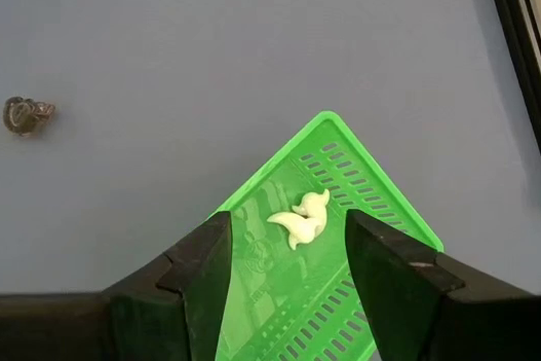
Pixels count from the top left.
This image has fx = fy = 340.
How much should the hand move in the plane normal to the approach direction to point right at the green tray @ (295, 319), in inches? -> Shift 0.6 inches right and 4.2 inches down.
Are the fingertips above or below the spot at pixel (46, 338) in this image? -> The fingertips appear above the spot at pixel (46, 338) in the image.
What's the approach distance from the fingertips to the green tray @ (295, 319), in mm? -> It's 76 millimeters.
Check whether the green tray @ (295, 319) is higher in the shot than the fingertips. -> No.
